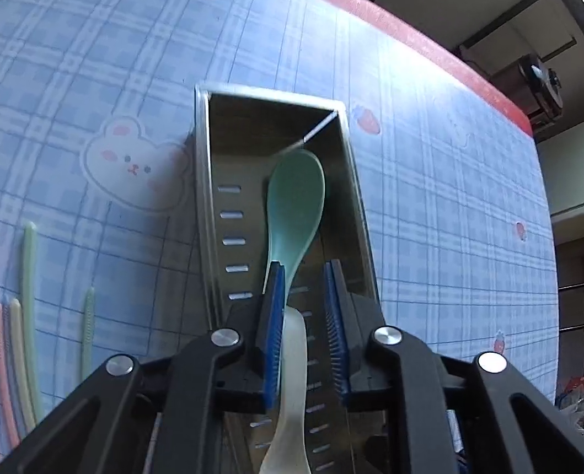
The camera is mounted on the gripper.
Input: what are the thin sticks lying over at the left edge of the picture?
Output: they look like chopsticks
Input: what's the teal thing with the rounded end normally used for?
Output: scooping or eating food
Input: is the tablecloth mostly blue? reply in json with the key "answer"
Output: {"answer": "yes"}
Input: Give me the depth of the spot at x=456, y=264. Roughly is fine. Tell me briefly.
Output: 289 mm, roughly.
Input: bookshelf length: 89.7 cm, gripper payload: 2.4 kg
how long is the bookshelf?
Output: 89.7 cm
